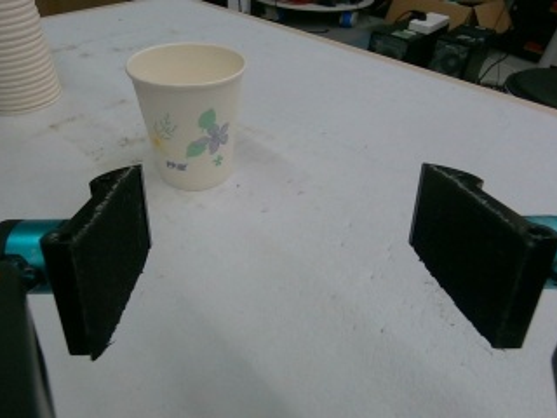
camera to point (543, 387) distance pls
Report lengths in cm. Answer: 17.8 centimeters
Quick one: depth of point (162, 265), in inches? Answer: 8.3 inches
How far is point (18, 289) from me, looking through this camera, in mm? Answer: 60 millimeters
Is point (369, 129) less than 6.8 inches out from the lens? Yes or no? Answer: No
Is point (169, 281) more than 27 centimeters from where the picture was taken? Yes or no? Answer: No
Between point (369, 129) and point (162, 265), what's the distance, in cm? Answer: 22.4 centimeters
